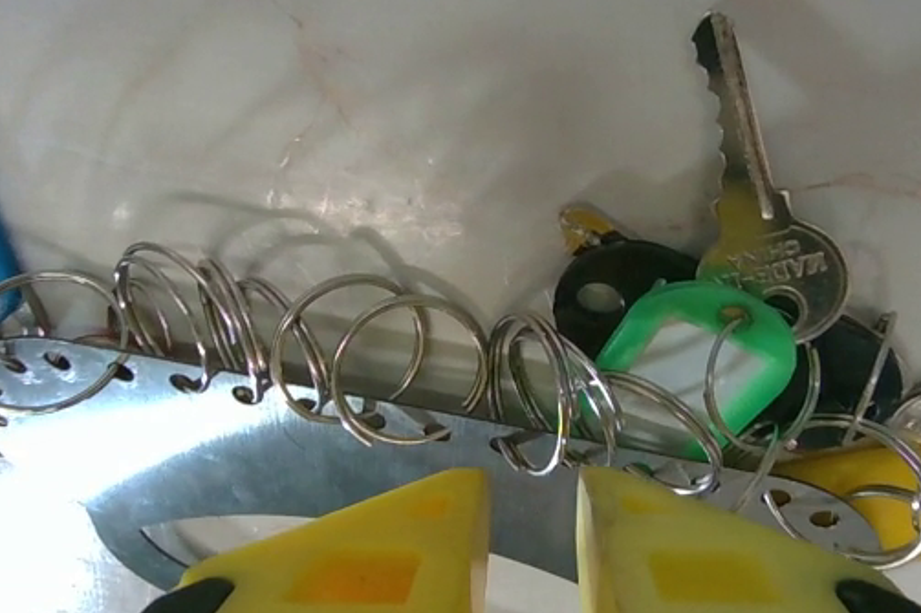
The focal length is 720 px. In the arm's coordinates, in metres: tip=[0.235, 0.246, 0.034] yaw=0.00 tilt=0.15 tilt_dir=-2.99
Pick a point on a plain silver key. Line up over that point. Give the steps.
Plain silver key: pixel (757, 218)
Where the gripper would land: (547, 438)
Gap right in the image ≈ 0.024 m
Gap up in the image ≈ 0.036 m
Image right, in the arm's axes = (cos(yaw), sin(yaw)) = (cos(0.00), sin(0.00)) = (1.000, 0.000)
Image up, in the arm's axes = (-sin(yaw), cos(yaw)) = (0.000, 1.000)
Move = gap right · image right + gap up · image up = 0.024 · (1.000, 0.000) + 0.036 · (0.000, 1.000) = (0.024, 0.036) m
Target = tip + move = (0.235, 0.246) + (0.024, 0.036) = (0.259, 0.282) m
Distance to move = √(0.024² + 0.036²) = 0.043 m
Lined up before the move (within 0.02 m)? 0.043 ≥ 0.02, so no
